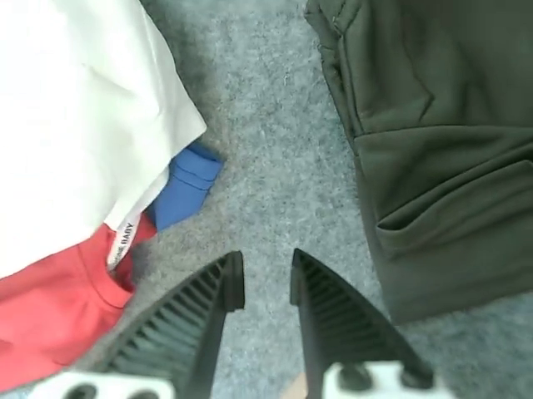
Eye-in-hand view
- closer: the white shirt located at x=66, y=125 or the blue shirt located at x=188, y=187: white shirt
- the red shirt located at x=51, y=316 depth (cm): 21
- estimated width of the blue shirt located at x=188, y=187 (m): 0.02
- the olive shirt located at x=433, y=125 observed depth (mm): 198
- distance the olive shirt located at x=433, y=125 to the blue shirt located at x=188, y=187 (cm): 13
